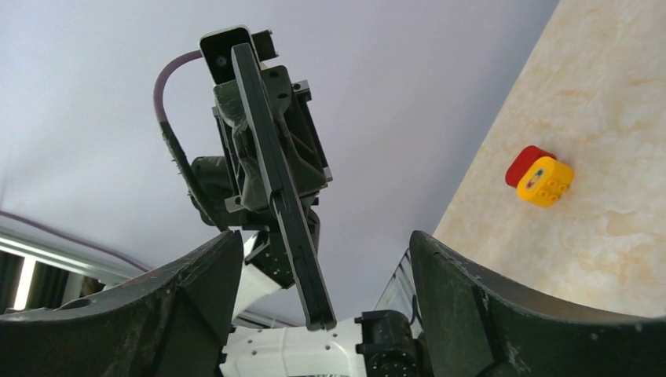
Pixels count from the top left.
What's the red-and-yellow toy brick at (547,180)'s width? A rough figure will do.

around 5 cm

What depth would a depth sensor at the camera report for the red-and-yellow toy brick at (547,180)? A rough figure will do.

around 42 cm

